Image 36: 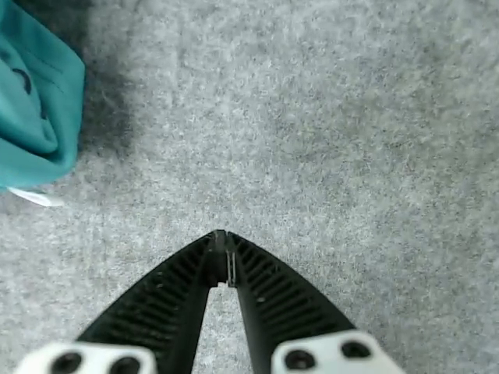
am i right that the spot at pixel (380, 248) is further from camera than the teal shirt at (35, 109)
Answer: yes
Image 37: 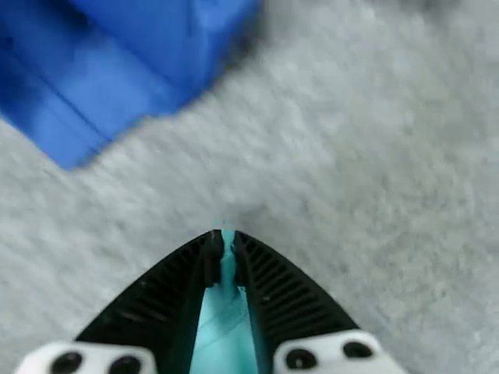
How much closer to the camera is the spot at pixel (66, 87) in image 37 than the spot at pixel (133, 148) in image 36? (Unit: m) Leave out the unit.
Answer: 0.065
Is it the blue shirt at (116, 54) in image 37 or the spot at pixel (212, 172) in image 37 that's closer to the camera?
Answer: blue shirt at (116, 54) in image 37
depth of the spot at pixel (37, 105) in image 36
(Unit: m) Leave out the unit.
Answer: 0.137
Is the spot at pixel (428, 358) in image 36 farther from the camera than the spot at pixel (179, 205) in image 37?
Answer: yes
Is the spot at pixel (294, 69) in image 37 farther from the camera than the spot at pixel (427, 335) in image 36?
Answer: no
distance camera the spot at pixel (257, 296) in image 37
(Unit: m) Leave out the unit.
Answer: 0.097
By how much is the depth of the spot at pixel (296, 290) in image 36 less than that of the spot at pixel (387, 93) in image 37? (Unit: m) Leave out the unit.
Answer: 0.032
